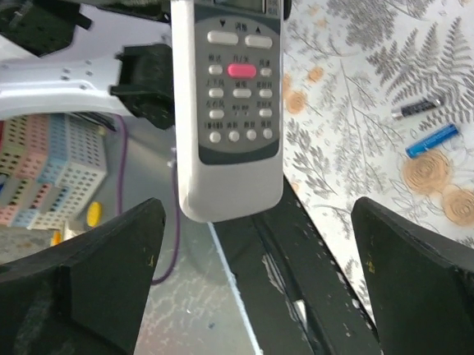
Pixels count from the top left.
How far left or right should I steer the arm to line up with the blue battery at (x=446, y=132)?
right by 15.2 cm
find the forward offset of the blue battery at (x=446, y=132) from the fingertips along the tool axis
12.0 cm
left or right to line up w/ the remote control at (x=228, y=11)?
left
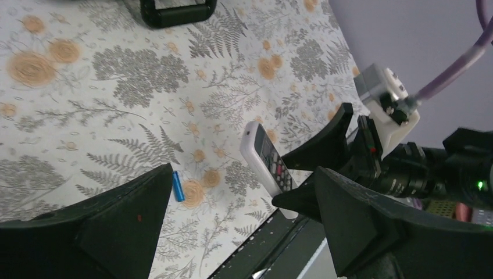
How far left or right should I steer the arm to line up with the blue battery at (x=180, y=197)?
left by 9.0 cm
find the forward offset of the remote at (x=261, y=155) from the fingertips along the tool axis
7.9 cm
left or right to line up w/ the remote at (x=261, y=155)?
right
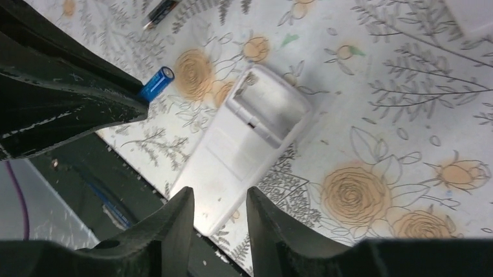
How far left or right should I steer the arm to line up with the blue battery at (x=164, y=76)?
left by 3.2 cm
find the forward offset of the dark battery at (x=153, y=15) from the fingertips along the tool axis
14.6 cm
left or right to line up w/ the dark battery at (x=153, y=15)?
left
